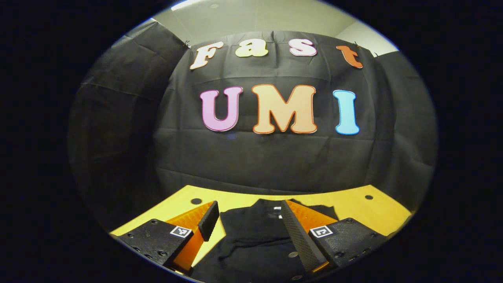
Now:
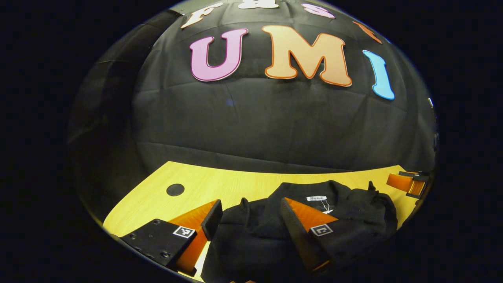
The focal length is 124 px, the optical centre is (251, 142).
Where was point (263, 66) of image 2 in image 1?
[252, 123]
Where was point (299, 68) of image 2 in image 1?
[276, 124]
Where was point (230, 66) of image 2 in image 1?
[230, 121]
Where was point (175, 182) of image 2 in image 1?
[196, 197]
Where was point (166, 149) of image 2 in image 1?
[182, 177]
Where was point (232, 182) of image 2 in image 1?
[231, 199]
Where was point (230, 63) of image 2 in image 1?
[231, 119]
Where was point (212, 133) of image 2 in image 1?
[218, 167]
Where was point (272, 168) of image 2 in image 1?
[259, 192]
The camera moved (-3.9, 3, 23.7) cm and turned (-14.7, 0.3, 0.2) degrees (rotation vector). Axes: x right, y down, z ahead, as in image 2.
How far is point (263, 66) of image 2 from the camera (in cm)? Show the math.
Match in image 1: (252, 123)
Lens distortion: too large to triangulate
Estimated depth ≈ 36.4 cm
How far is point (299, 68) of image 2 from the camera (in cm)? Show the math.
Match in image 1: (276, 124)
Lens distortion: too large to triangulate
Estimated depth ≈ 34.0 cm
